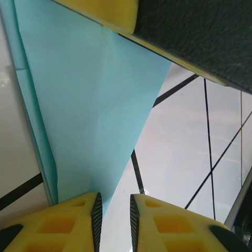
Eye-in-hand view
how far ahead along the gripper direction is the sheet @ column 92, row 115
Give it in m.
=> Approx. 0.015 m
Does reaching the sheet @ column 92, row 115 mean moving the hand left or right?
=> Left
